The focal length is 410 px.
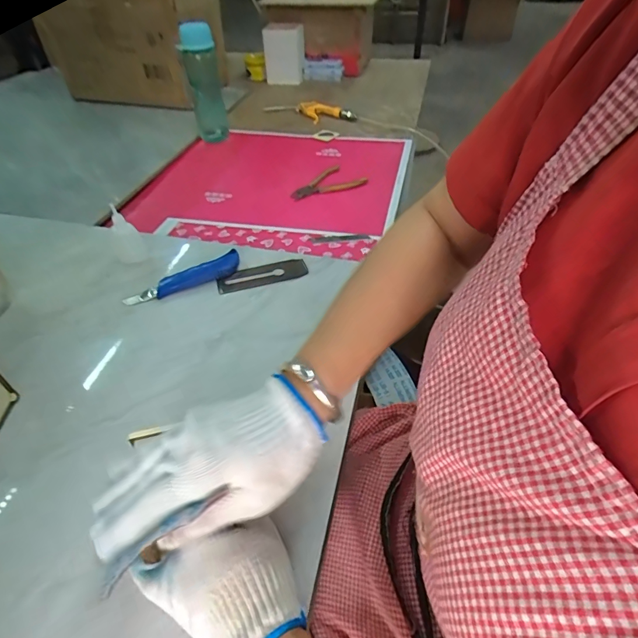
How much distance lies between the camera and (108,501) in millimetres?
297

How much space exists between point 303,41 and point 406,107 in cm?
43.2

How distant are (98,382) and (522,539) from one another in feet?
1.481

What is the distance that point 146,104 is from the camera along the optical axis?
1.144m

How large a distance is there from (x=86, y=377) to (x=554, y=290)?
47.9 centimetres

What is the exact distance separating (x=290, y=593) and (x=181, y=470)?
0.116 meters

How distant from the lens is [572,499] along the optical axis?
5.30 inches

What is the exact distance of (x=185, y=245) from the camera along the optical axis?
0.678 m

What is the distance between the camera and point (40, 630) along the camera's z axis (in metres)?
0.316

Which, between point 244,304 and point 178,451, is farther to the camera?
point 244,304

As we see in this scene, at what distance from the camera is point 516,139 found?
246mm

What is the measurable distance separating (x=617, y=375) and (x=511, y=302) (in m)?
0.051

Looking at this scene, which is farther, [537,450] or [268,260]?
[268,260]

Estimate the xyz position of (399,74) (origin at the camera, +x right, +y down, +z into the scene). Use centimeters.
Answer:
(25.1, -76.1, 128.3)

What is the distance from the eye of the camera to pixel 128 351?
500 millimetres

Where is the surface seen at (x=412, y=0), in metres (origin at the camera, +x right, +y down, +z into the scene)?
(0.490, -1.667, 2.159)

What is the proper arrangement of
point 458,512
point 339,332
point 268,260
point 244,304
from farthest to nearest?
point 268,260, point 244,304, point 339,332, point 458,512

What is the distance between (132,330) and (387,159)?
2.111 feet

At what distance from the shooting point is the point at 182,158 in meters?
0.907

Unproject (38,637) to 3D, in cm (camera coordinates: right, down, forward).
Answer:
(-21.3, 24.2, 31.3)

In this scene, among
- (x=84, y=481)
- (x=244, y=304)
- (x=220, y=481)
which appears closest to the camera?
(x=220, y=481)

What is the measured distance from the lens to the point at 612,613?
11.8 cm
